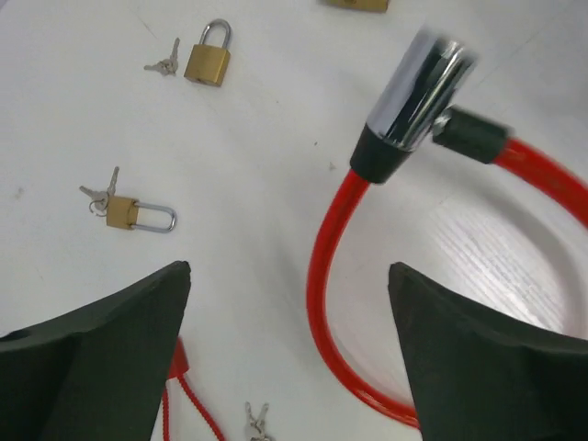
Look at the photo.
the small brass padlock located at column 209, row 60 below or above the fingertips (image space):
Above
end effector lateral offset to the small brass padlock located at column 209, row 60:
Left by 7.3 centimeters
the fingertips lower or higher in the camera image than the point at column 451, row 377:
Higher
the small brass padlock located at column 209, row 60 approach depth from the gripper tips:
23.0 centimeters
